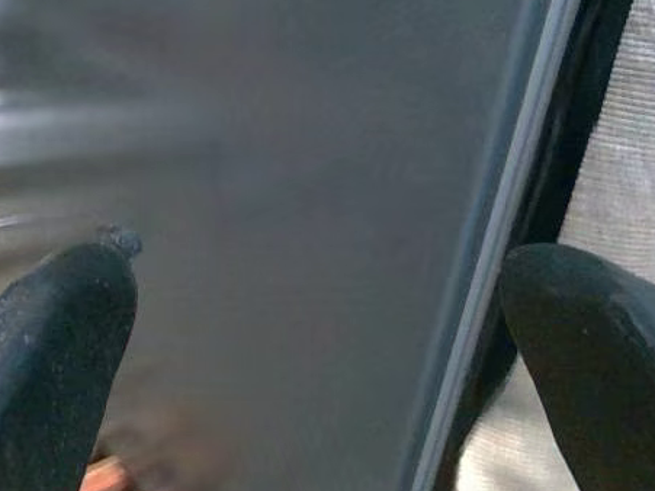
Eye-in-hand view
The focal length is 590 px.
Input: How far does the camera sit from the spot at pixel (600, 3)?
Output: about 132mm
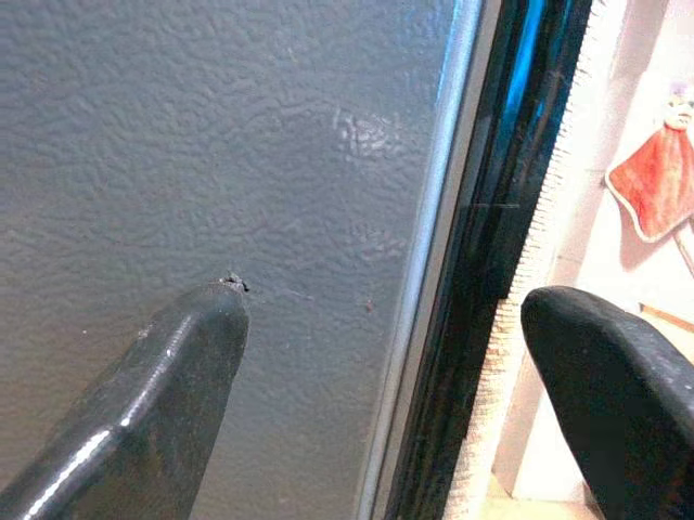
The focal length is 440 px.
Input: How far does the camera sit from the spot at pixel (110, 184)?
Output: about 107mm
